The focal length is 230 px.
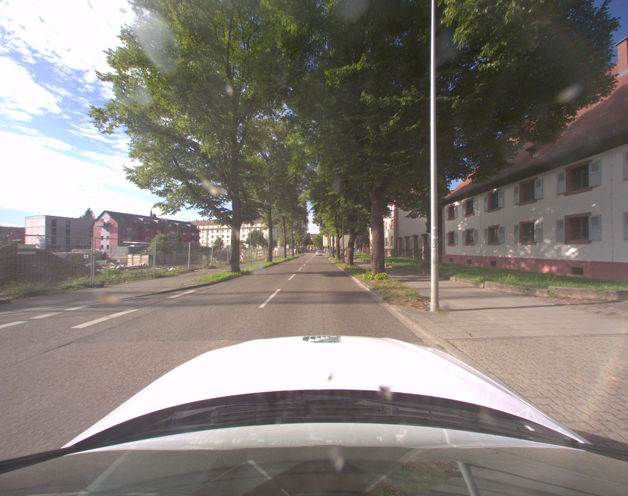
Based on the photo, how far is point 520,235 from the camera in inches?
690

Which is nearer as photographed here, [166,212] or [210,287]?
[210,287]

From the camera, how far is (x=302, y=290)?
29.4 ft

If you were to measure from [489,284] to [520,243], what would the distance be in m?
12.9

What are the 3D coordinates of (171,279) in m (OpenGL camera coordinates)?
(-7.99, -1.74, -12.80)

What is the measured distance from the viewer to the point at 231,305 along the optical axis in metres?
6.72

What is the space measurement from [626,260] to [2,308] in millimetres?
24153

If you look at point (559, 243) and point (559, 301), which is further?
point (559, 243)

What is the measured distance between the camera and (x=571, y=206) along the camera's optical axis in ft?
46.1

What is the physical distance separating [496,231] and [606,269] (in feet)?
28.7

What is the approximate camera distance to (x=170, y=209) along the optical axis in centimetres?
1642

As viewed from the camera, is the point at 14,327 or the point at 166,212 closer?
the point at 14,327

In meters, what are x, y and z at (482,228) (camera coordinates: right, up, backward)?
(15.14, 1.68, -21.68)

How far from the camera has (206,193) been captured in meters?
15.3

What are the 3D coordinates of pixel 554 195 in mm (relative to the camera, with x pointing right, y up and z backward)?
(15151, 3214, -15050)

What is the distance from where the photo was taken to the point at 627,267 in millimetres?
11473

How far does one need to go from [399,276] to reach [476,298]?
6.17 m

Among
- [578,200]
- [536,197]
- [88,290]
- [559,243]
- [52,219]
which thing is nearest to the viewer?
[88,290]

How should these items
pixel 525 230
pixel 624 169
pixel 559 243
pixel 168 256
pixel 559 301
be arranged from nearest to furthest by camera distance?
pixel 559 301, pixel 624 169, pixel 559 243, pixel 525 230, pixel 168 256

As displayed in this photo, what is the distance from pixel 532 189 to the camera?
665 inches

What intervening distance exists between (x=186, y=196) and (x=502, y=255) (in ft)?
79.4

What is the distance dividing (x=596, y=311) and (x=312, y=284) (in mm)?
8530

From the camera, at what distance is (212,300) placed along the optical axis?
7.60 metres
